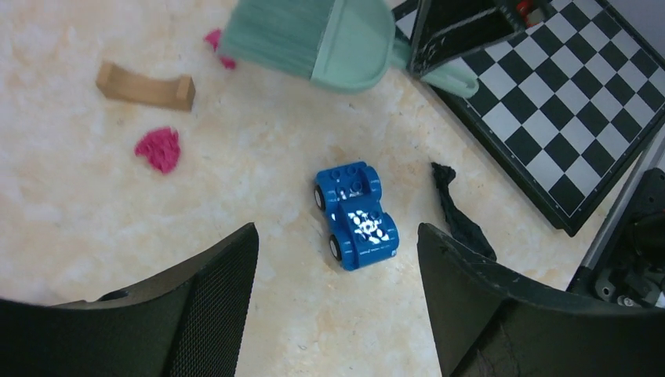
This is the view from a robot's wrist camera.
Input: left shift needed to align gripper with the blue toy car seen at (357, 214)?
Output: No.
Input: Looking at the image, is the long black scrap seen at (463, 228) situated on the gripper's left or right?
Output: Right.
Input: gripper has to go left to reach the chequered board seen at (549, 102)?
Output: No.
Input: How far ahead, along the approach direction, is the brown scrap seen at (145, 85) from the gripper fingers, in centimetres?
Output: 19.3 cm.
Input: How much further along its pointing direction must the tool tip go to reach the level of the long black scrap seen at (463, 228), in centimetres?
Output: 10.7 cm.
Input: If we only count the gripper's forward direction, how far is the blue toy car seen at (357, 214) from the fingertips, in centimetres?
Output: 9.2 cm.
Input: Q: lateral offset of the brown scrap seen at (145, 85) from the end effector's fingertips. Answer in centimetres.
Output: 18.0 cm left.
